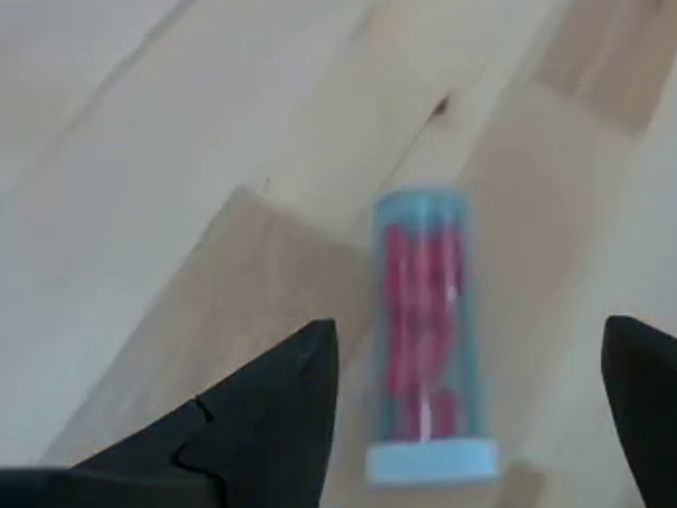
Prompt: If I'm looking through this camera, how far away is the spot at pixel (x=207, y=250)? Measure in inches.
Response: It's 6.1 inches away.

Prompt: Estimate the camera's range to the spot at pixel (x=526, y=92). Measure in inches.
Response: 7.1 inches.

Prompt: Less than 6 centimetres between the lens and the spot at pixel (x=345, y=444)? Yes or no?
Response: no

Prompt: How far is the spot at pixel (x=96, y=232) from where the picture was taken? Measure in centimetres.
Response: It's roughly 15.4 centimetres from the lens.

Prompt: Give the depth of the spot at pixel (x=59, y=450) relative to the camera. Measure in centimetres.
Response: Around 13.8 centimetres.

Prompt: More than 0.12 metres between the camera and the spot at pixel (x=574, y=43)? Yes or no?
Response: yes

